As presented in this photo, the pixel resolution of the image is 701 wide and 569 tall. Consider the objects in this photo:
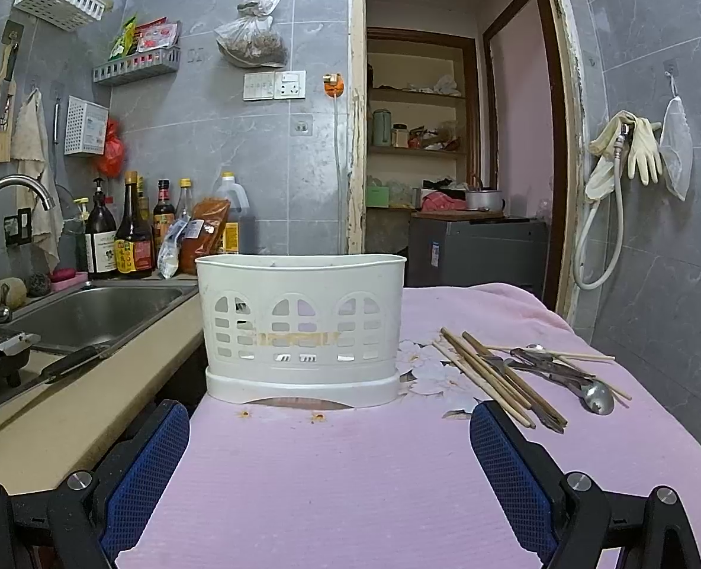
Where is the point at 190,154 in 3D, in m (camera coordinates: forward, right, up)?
(0.911, -0.444, 0.375)

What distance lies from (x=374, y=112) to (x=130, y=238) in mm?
1828

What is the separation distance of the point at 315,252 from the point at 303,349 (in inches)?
27.95

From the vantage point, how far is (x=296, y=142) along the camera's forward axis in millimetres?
921

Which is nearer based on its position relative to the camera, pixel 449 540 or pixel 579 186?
pixel 449 540

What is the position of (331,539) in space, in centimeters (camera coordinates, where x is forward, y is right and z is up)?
(16.7, -0.8, -14.2)

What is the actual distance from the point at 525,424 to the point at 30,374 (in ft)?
1.72

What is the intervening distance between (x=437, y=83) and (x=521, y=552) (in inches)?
96.56

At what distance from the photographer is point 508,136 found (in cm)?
175.4

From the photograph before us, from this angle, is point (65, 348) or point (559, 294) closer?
point (65, 348)

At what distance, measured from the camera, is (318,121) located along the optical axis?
91.0 centimetres

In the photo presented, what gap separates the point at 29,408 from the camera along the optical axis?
0.751ft

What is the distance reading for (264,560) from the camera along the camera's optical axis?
0.15m

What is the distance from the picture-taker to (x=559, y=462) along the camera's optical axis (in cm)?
22.5

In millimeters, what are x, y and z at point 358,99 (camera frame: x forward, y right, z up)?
(905, 28, 506)

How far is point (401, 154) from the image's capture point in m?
2.21

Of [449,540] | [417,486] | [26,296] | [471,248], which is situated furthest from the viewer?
[471,248]

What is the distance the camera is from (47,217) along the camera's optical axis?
1.940 ft

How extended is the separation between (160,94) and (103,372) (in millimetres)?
906

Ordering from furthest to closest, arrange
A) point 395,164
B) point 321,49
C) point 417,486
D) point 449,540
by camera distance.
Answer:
point 395,164 → point 321,49 → point 417,486 → point 449,540

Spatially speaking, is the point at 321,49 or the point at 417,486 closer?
the point at 417,486

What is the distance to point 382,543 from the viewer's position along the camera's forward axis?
0.538ft

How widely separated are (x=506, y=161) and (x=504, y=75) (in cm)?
51.7
